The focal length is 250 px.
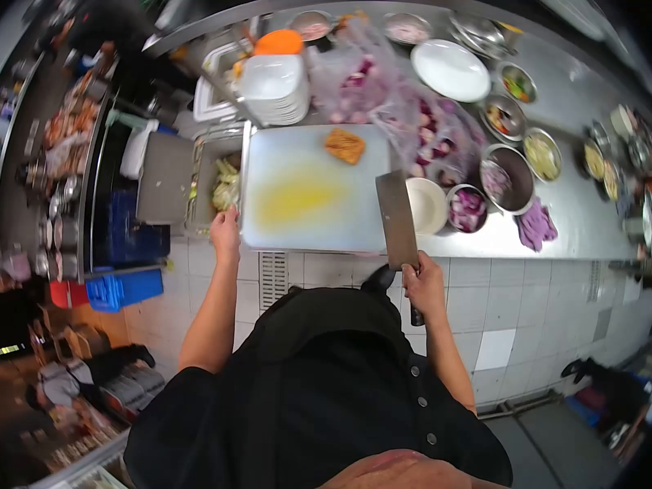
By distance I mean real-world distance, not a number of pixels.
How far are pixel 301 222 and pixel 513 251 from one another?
0.649 meters

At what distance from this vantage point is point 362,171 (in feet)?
2.063

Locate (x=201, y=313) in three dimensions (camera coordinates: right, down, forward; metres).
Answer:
(-0.240, 0.133, 0.430)

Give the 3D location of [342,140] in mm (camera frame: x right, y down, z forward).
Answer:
(43, -258, 585)

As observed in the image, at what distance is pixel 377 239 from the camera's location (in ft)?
2.108

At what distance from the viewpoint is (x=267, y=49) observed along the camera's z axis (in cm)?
53.1

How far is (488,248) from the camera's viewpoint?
61.1cm

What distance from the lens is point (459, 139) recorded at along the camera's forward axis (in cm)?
53.0

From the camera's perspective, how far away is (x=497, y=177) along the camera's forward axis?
595 mm

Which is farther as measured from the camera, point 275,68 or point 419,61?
point 419,61

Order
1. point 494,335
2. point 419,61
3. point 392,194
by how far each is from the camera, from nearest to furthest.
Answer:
point 392,194
point 419,61
point 494,335

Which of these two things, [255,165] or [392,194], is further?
[255,165]

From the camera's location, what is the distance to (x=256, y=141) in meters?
0.674

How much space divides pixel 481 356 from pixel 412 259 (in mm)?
1646

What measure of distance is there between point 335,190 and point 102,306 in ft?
6.101

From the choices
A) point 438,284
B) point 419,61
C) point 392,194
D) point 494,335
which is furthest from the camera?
point 494,335

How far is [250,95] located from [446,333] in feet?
2.326

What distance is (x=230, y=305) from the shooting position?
46.6 centimetres

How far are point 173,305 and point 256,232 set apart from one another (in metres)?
1.640

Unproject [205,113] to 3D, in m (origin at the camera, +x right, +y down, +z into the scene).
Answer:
(-0.559, -0.621, 0.961)

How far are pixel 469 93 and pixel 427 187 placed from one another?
350 millimetres

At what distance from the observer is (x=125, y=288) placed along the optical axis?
1.307 m

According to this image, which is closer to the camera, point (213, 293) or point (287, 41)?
point (213, 293)
